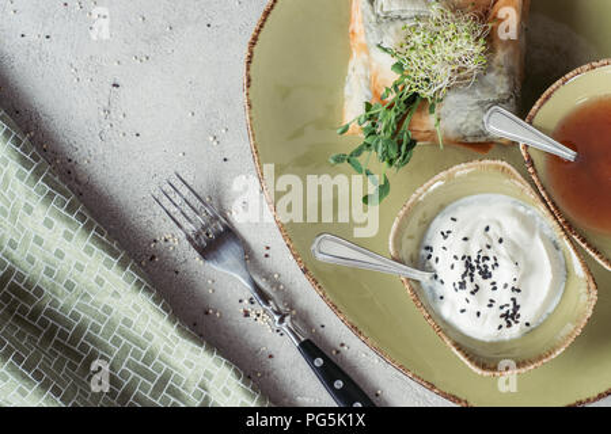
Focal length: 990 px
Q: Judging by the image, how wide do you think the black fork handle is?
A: 1.5 cm
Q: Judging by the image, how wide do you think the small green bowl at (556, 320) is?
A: 11.3 cm
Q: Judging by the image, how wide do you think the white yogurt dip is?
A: 7.8 cm
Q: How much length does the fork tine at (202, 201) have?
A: 4.3 cm
